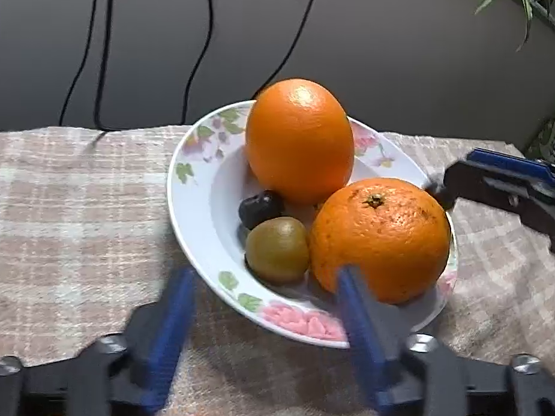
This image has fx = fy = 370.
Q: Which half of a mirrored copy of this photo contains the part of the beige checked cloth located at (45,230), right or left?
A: right
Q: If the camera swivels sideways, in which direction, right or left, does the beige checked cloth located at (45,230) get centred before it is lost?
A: left
